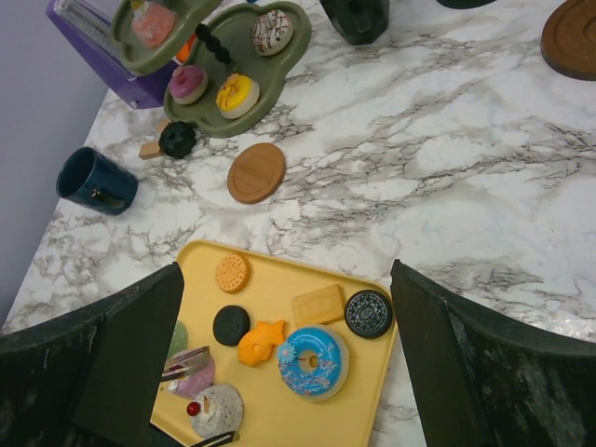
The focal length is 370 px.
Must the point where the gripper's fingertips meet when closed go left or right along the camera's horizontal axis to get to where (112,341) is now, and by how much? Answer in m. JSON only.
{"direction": "left", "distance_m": 0.043}

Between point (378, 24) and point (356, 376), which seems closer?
point (356, 376)

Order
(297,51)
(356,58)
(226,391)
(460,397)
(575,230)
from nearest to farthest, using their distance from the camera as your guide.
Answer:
(460,397) → (575,230) → (226,391) → (356,58) → (297,51)

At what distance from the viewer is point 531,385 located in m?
0.059

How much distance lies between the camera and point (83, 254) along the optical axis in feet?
2.025

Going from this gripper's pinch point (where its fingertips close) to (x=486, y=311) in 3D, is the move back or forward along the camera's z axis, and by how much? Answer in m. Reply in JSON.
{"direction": "back", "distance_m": 0.055}

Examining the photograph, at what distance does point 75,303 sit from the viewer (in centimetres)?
58.1

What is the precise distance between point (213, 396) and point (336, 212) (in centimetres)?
23.5

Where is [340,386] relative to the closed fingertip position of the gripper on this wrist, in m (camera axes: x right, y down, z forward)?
(0.042, 0.127, 0.182)

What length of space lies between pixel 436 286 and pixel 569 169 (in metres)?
0.299

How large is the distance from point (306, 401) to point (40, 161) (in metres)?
0.713

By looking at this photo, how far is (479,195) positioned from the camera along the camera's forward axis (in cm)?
35.4

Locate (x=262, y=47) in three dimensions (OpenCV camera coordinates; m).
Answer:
(-0.058, -0.271, 0.552)

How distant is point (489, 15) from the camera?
1.387ft

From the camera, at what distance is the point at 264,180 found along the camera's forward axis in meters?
0.479

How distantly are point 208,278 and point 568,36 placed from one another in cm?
47.6

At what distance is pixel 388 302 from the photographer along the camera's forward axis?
34.2cm

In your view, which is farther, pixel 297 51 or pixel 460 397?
pixel 297 51

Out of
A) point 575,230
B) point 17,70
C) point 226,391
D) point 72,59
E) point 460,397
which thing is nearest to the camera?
point 460,397

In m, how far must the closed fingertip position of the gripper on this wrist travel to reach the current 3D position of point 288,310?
0.262

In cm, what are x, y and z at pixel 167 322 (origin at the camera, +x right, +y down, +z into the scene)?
(-4.8, 3.5, 13.2)

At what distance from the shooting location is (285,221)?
44.9 centimetres

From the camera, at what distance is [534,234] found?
32.0cm

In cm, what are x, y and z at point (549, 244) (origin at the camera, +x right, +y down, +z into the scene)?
(21.5, 1.6, 31.2)

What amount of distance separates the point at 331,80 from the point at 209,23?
1.029ft

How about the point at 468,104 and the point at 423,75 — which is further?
the point at 423,75

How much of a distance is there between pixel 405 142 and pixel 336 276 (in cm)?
17.1
